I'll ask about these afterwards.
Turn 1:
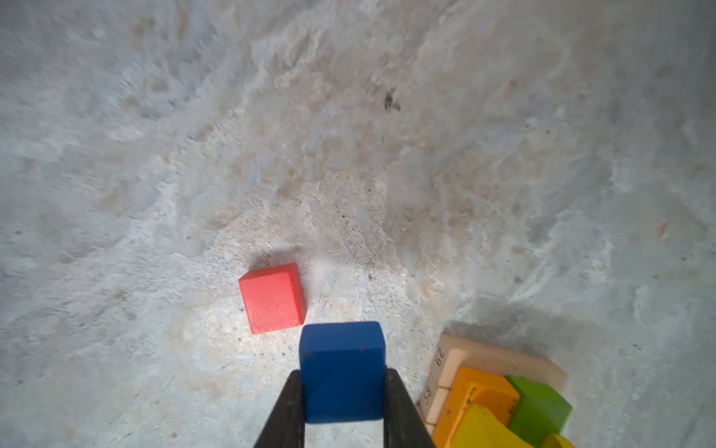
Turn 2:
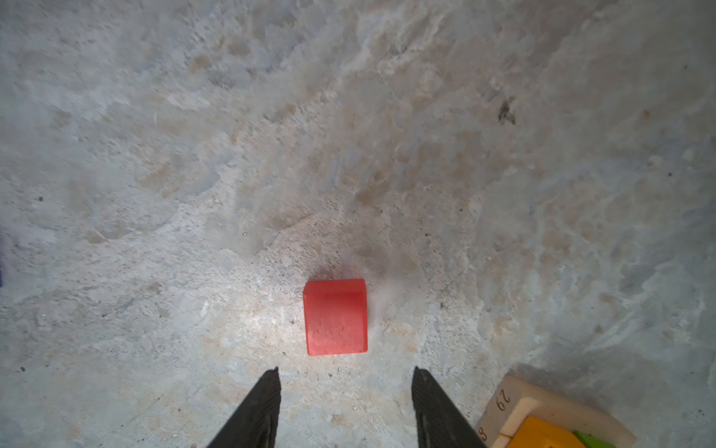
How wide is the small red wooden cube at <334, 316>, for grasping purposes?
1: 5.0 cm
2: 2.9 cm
2
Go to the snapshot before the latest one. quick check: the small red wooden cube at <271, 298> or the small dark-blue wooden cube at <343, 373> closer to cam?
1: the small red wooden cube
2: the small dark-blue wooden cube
2
